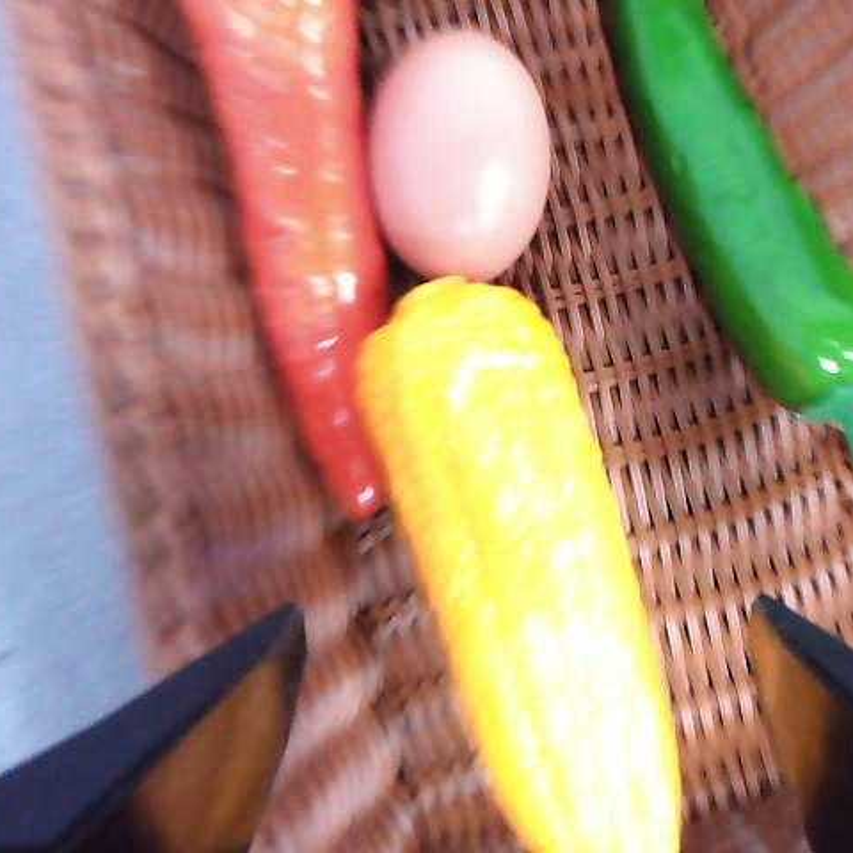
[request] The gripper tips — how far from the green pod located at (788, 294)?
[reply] 10.8 cm
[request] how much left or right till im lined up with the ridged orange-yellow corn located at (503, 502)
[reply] 0.6 cm to the left
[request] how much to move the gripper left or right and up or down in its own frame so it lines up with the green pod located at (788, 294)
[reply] 5.9 cm to the right, 3.4 cm up
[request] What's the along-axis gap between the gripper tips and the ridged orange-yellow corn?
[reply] 4.4 cm
